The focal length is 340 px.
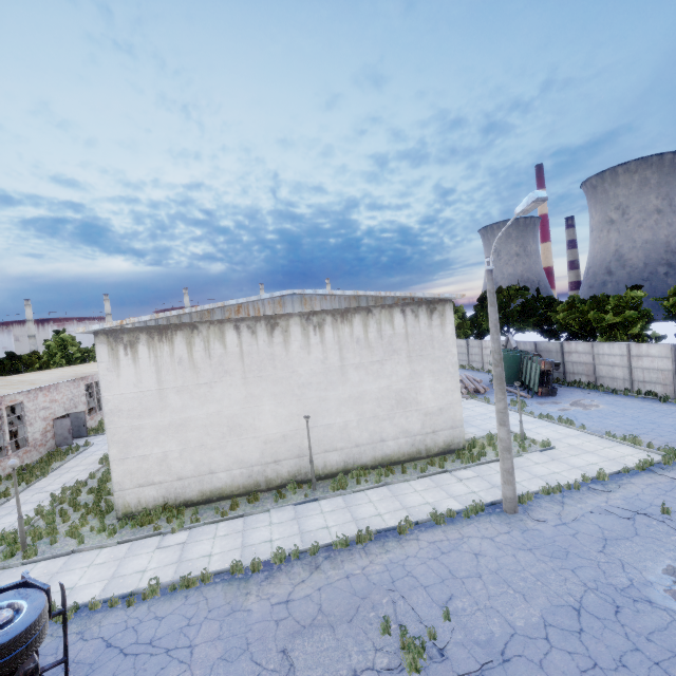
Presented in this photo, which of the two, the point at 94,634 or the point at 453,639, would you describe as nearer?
the point at 453,639

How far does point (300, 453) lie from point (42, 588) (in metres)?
10.0

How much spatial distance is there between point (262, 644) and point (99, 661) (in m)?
3.78

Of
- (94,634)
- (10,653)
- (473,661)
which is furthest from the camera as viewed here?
(94,634)

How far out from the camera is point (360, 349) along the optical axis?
16.4 meters

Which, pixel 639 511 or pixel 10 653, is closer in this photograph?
pixel 10 653

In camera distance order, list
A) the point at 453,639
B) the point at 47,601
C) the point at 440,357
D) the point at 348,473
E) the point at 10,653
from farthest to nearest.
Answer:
the point at 440,357, the point at 348,473, the point at 453,639, the point at 47,601, the point at 10,653

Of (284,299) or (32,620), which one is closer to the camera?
(32,620)

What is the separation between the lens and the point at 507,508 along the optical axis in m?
11.9

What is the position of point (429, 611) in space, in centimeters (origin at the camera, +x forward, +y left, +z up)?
(822, -222, -664)

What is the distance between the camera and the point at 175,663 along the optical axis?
24.8 ft

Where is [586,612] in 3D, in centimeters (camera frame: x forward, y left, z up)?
(780, -574, -633)

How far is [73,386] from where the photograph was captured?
29641mm

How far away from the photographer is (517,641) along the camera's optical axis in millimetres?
7277

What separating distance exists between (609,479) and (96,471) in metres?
26.3

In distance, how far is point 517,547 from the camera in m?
10.1

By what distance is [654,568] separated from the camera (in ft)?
29.0

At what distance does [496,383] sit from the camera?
11.8 m

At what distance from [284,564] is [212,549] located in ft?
9.46

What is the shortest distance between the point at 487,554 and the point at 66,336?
71.0m

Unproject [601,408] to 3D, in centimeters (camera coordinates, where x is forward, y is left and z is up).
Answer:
(2239, -1746, -465)

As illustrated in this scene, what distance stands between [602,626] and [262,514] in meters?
10.7

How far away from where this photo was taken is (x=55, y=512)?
49.9ft
